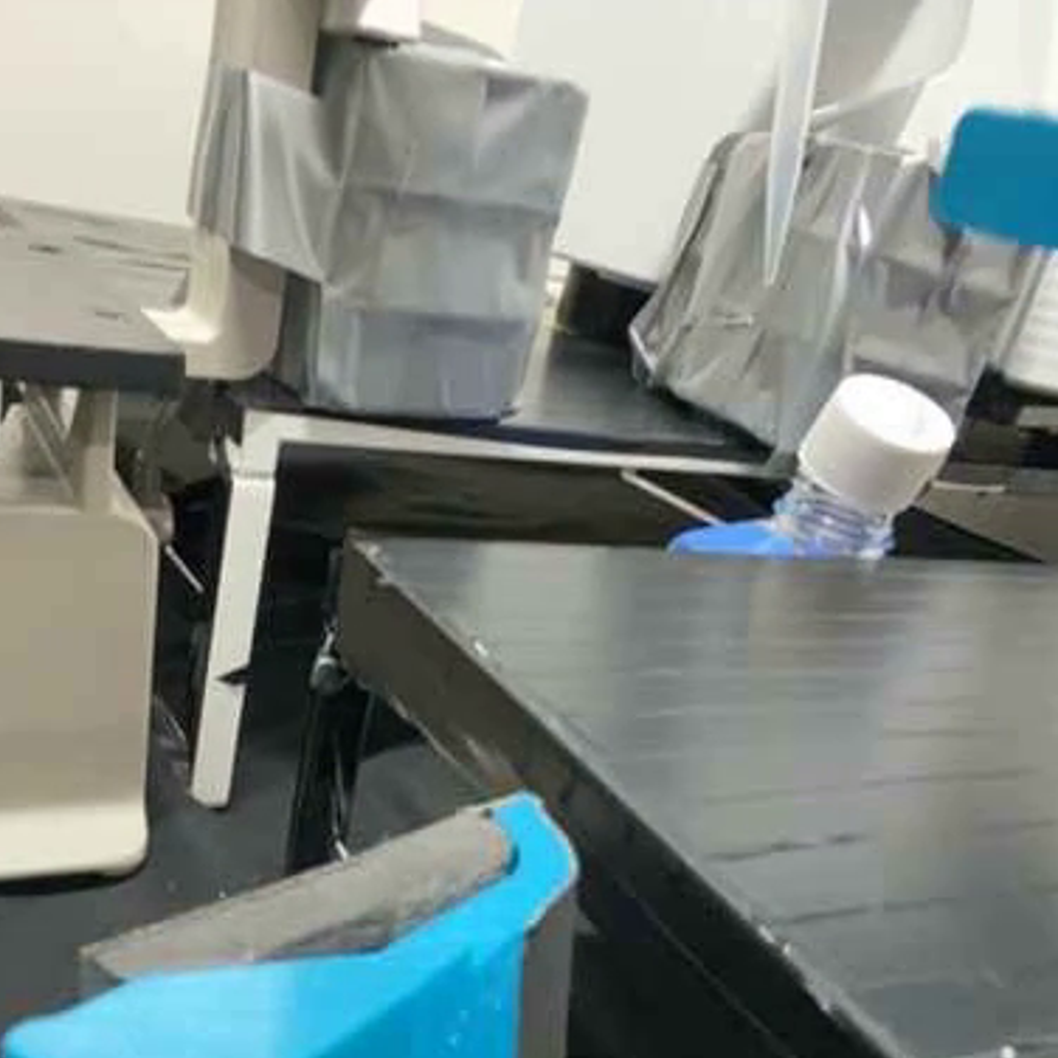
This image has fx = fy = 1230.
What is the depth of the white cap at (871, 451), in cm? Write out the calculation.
Actual size ≈ 4.0 cm
Edges: (841, 497), (913, 389)
Apparent size = √((913 − 841)² + (497 − 389)²) = 130 px
Depth = focal length × actual size ÷ apparent size = 1230 × 4.0 ÷ 130 = 37.8 cm
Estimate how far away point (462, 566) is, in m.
0.29
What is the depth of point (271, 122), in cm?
36.9
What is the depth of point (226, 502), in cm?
42.4
